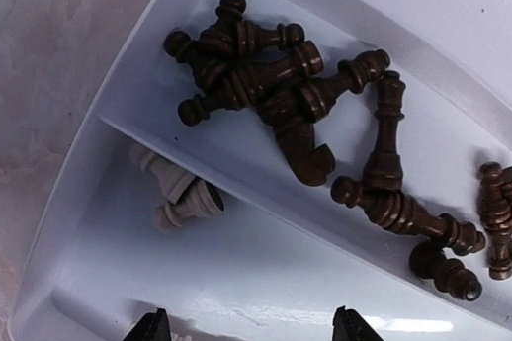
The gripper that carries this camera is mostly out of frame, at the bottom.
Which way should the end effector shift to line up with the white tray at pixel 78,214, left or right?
Left.

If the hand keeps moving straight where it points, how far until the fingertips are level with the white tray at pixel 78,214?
About 2.0 in.

